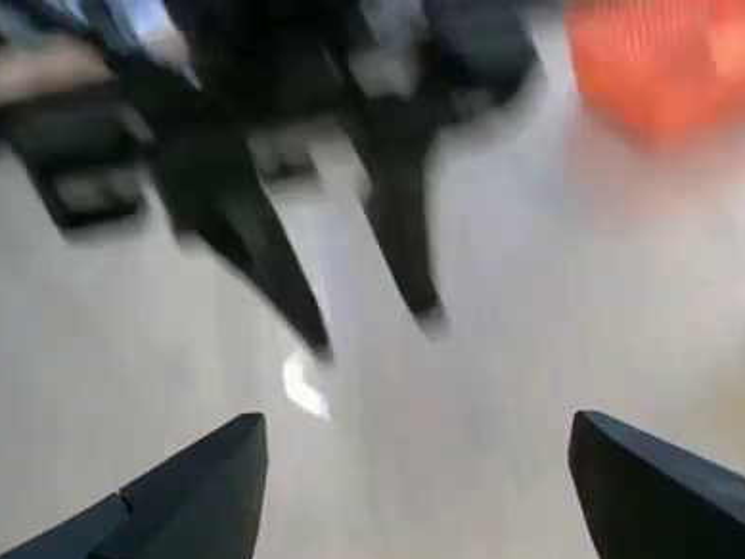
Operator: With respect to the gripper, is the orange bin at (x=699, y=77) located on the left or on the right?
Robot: right
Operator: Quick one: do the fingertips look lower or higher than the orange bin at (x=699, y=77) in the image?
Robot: lower
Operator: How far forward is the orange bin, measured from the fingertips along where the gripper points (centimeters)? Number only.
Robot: 31.4
